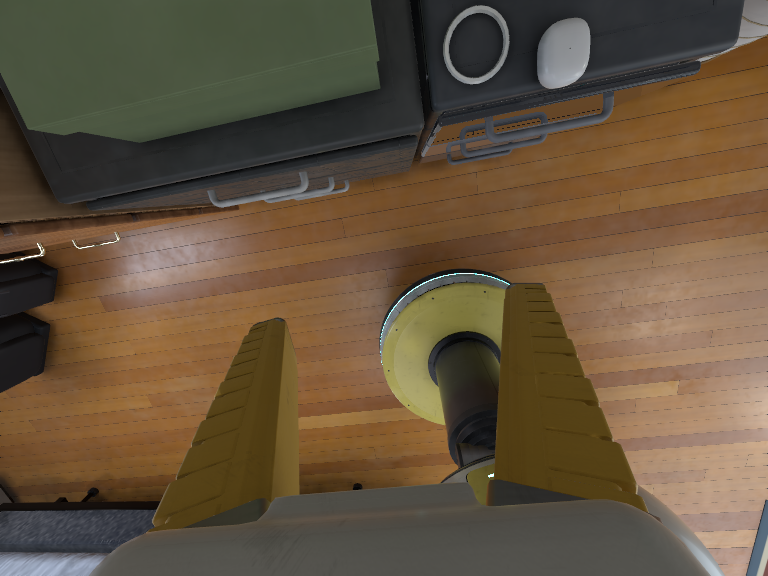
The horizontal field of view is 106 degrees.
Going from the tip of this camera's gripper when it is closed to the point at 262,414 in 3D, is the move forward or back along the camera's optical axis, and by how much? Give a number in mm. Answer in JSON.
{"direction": "back", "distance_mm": 80}

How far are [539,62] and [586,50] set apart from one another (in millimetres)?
40

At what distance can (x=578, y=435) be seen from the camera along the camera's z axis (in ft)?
0.202

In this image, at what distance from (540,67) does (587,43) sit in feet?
0.135

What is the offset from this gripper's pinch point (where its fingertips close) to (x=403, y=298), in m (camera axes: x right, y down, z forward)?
(0.048, 0.009, 0.636)

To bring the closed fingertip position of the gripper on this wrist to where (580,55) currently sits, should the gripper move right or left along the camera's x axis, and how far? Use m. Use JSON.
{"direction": "right", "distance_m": 0.184}

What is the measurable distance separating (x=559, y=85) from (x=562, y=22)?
5.1 centimetres

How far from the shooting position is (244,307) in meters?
1.070

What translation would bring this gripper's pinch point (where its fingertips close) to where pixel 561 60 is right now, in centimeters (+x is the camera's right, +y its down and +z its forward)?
(16.6, -24.2, 11.5)

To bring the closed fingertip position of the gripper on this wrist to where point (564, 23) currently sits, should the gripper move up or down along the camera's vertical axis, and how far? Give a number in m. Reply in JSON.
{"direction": "up", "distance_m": 0.271}

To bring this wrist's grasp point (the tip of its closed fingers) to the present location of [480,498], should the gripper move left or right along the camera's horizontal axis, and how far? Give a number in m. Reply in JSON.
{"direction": "right", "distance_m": 0.092}

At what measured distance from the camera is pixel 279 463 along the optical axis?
0.076 metres

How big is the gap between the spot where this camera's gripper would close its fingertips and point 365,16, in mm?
232

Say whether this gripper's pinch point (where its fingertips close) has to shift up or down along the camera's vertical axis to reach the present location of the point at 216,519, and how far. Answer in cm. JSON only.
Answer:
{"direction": "down", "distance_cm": 2.4}

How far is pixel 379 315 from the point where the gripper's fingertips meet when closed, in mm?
883

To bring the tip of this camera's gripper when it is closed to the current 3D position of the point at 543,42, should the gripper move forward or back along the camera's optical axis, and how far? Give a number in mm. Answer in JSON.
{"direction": "forward", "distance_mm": 118}

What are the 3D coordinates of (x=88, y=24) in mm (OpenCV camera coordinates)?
(-236, -210, 232)

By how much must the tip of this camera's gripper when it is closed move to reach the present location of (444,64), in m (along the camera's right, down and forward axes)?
(0.059, -0.261, 0.145)

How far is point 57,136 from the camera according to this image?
1.216 feet

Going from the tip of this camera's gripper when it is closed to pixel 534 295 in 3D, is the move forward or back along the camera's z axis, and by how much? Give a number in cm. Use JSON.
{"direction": "back", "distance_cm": 3.5}
